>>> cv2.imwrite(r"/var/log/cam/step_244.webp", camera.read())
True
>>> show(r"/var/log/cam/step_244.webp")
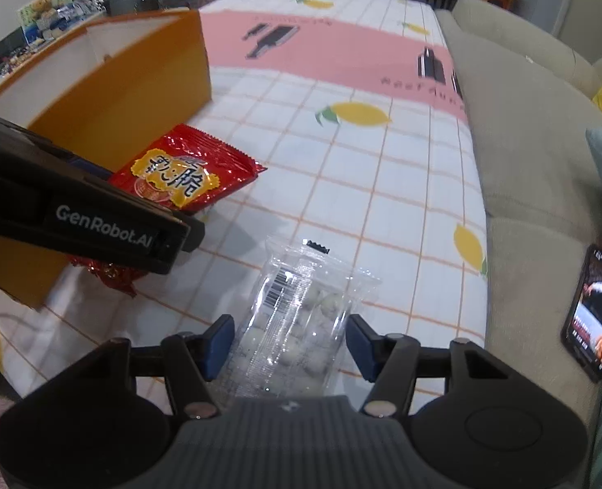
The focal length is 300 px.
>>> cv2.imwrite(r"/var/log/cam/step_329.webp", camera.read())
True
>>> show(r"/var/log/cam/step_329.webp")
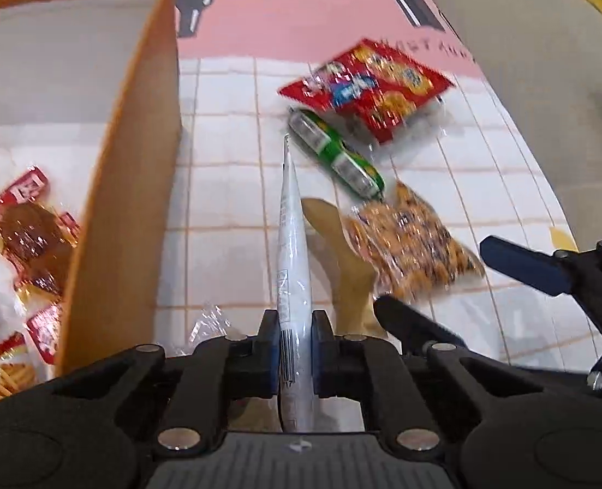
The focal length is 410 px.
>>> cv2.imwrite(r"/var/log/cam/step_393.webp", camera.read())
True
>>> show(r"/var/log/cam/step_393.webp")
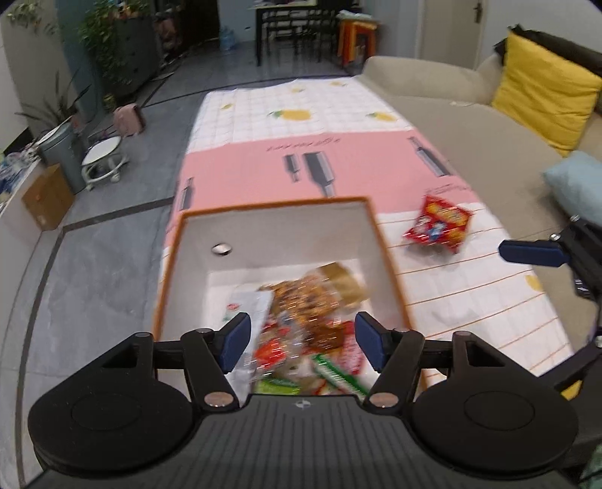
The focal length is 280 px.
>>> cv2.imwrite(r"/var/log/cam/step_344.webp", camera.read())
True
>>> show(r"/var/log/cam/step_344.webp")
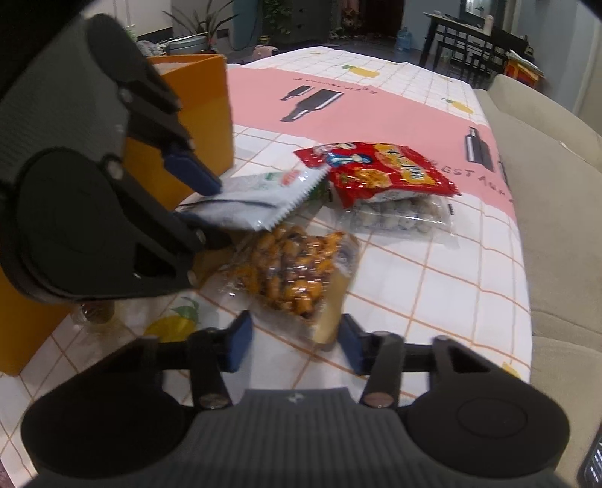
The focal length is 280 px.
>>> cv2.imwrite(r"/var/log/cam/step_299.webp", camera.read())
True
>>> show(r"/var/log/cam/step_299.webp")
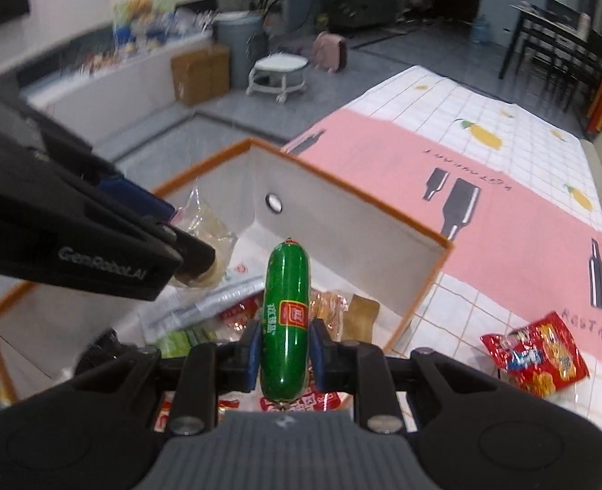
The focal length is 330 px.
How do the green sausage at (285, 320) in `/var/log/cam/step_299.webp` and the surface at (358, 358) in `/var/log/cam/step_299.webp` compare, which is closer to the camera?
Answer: the surface at (358, 358) in `/var/log/cam/step_299.webp`
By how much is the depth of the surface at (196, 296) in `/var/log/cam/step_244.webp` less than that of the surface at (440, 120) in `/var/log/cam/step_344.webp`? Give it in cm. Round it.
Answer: 20cm
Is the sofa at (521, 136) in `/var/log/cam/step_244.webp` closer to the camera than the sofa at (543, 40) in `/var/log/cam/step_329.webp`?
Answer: yes
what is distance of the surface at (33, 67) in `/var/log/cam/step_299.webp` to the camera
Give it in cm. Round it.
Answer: approximately 100cm
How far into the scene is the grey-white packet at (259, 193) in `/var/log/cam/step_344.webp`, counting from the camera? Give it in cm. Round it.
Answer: approximately 16cm
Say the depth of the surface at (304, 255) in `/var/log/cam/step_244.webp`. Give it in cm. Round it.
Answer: approximately 16cm
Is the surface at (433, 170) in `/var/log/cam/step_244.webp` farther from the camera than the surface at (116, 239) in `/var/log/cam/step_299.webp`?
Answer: yes
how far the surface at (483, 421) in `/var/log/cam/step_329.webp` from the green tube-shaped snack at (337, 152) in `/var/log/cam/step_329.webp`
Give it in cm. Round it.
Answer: approximately 22cm
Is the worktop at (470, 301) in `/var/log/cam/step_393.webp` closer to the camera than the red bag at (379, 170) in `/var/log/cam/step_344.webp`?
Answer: no
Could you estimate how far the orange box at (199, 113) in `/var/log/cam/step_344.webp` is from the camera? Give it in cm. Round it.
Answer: approximately 20cm
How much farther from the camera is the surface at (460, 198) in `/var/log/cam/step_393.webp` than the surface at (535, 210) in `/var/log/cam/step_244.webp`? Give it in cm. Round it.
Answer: 21cm
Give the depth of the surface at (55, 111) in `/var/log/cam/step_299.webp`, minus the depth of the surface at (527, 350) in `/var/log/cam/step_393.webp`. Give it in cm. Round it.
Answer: 73cm
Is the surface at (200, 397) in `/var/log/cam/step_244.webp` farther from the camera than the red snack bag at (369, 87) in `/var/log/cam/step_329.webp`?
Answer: no
